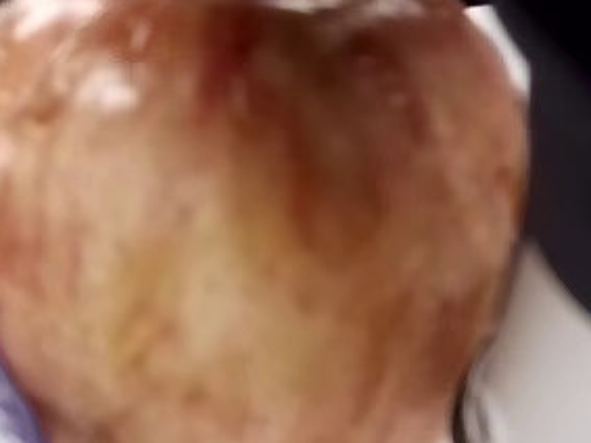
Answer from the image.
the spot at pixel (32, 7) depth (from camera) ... 8.6cm
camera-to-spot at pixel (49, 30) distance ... 8.1cm
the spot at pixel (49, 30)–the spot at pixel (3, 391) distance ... 3.5cm
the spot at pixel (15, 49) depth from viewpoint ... 8.2cm
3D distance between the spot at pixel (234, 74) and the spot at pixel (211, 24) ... 0.6cm
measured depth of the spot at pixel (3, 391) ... 7.9cm
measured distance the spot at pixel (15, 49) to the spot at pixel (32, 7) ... 0.7cm
